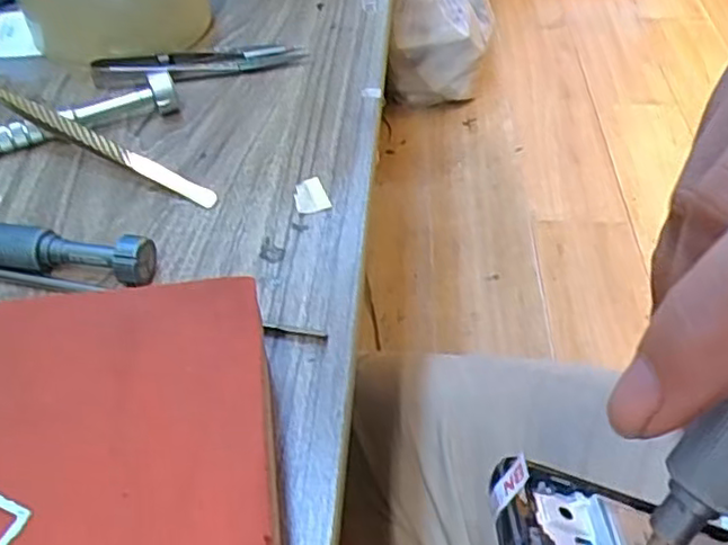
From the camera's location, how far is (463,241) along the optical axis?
4.566 feet

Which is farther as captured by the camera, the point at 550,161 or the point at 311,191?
the point at 550,161

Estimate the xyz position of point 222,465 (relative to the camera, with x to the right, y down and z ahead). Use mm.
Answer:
(-34, 47, 178)

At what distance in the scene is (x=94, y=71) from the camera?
36.1 cm

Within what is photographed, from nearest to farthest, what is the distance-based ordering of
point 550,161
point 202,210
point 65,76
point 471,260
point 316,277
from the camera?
point 316,277, point 202,210, point 65,76, point 471,260, point 550,161

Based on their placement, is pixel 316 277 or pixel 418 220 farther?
pixel 418 220

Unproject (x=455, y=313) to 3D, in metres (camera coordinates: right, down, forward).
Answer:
(0.160, 0.071, 1.279)

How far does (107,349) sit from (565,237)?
121.9 centimetres

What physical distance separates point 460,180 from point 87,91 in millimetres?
1212

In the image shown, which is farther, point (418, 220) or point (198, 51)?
point (418, 220)

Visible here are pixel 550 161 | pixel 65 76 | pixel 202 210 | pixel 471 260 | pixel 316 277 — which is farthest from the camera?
pixel 550 161

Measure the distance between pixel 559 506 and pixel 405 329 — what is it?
41.54 inches

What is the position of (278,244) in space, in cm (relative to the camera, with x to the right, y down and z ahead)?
(-3.3, -1.1, 28.5)

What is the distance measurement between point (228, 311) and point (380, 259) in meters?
1.091

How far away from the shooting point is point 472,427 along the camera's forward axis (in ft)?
1.339

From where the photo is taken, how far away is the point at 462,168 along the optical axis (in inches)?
61.10

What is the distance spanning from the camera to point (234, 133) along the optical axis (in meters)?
0.332

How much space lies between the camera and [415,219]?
4.566ft

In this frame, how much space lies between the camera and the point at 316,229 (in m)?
0.290

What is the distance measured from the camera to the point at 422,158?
154.7 cm

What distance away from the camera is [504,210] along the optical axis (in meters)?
1.428

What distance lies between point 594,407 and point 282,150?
220 millimetres

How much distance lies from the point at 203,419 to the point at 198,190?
5.50 inches
